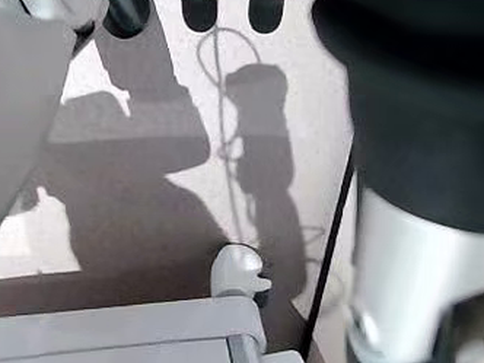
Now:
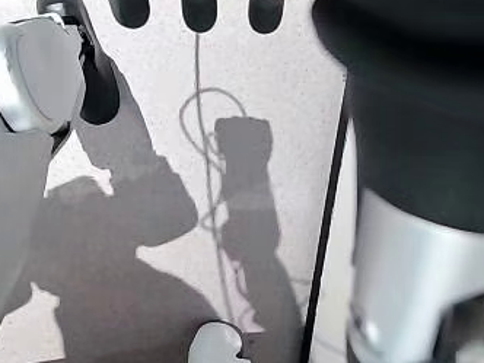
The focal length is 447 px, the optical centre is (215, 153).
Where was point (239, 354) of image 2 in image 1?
[261, 274]
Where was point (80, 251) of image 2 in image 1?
[108, 170]
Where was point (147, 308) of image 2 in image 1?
[172, 227]
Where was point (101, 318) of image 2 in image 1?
[127, 235]
